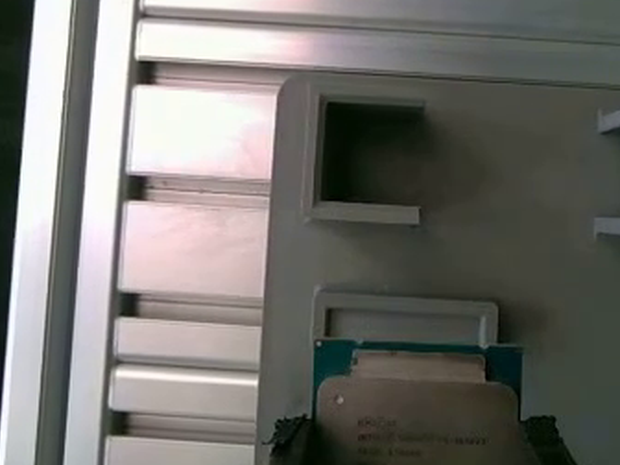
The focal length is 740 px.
Depth reading at the spot at 250,211?
About 9.9 inches.
what is distance of the spot at 54,39 to the camera
About 10.0 inches.
Tell me how far it is between the spot at 414,190 and the spot at 268,39.
About 2.8 inches.
